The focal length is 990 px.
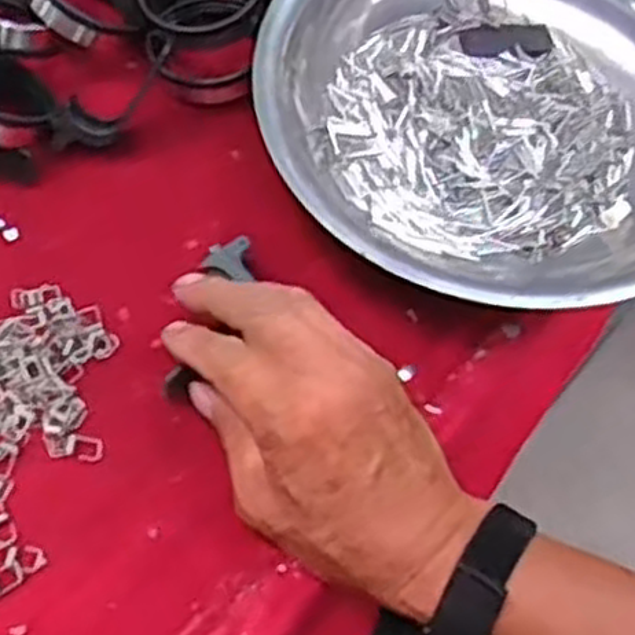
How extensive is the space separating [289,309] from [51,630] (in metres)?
0.167

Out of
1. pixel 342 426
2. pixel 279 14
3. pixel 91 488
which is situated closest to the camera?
pixel 342 426

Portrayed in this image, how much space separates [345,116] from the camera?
0.515m

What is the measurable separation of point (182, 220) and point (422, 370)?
14.6 cm

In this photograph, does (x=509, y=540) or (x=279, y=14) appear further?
(x=279, y=14)

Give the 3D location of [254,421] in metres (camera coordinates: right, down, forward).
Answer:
(-0.025, 0.041, 0.397)

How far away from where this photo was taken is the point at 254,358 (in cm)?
40.7

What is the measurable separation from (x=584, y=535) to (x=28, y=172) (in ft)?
2.424

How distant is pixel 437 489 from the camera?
0.409m

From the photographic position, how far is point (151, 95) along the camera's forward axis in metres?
0.541

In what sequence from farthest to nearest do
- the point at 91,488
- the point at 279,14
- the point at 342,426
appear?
the point at 279,14 → the point at 91,488 → the point at 342,426

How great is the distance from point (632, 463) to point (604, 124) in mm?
578

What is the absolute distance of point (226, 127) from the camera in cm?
53.4

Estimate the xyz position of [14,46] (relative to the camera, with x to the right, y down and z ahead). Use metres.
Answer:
(-0.163, -0.146, 0.525)

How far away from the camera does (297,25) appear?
0.497 meters

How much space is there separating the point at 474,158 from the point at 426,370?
4.49 inches

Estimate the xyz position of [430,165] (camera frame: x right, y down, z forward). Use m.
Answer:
(0.058, -0.078, 0.505)

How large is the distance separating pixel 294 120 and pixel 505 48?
13.3 centimetres

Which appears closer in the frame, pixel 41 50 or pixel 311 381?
pixel 311 381

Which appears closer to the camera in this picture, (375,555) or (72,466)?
(375,555)

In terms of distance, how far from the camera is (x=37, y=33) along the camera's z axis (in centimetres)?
52.6

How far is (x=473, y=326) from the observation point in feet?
1.559

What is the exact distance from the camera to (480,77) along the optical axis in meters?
0.526
